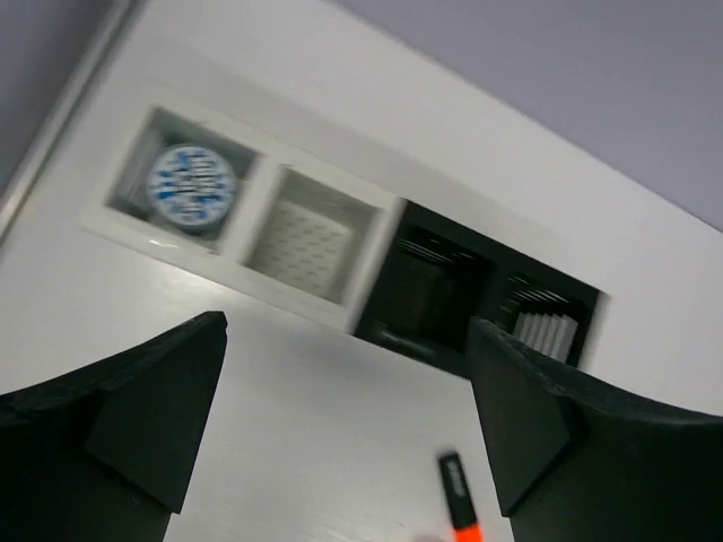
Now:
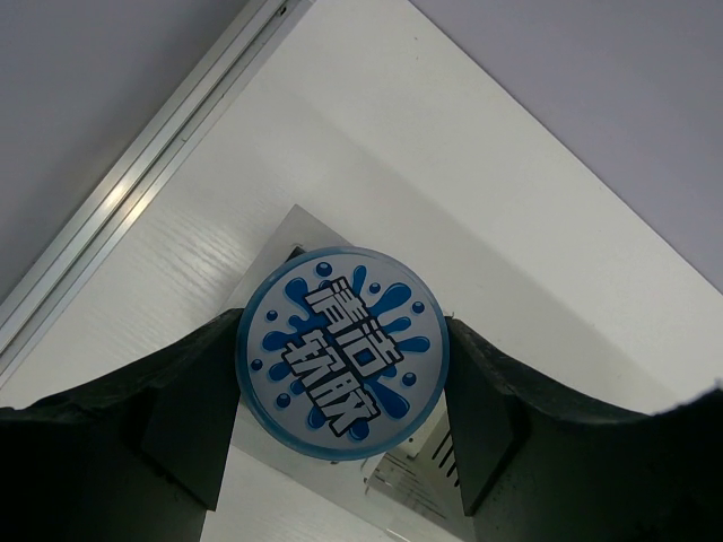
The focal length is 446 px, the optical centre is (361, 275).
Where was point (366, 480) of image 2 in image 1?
[241, 263]
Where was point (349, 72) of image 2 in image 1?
[206, 15]
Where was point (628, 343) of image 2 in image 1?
[491, 190]
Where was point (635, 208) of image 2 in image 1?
[470, 80]
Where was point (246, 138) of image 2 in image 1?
[134, 79]
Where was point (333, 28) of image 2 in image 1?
out of view
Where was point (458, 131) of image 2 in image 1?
[306, 45]
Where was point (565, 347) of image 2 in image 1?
[437, 201]
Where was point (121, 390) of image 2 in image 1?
on the gripper
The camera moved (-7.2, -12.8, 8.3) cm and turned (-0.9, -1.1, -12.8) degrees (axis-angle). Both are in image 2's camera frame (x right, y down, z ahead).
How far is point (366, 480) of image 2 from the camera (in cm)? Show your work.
Same point in image 1: (241, 263)
Lens distortion: small
With the camera's turn undone = (241, 263) rotated by (0.9, 1.1, 12.8) degrees = (256, 231)
Shift in y = 231 - 480 = -249 px
Pixels from centre = 231 - 275 = -44 px
Depth = (focal length × move down - pixels from centre × move ahead) / shift = (446 × (-12.8) - (-44) × 8.3) / (-249) = (-5708.8 - (-365.2)) / (-249) = -5343.6 / (-249) = 21.5 cm
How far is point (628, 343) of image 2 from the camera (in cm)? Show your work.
Same point in image 1: (491, 190)
Lens distortion: small
With the camera's turn undone = (491, 190) rotated by (0.9, 1.1, 12.8) degrees = (517, 214)
Shift in y = 214 - 343 = -129 px
Pixels from centre = 214 - 275 = -61 px
Depth = (focal length × move down - pixels from centre × move ahead) / shift = (446 × (-12.8) - (-61) × 8.3) / (-129) = (-5708.8 - (-506.3)) / (-129) = -5202.5 / (-129) = 40.3 cm
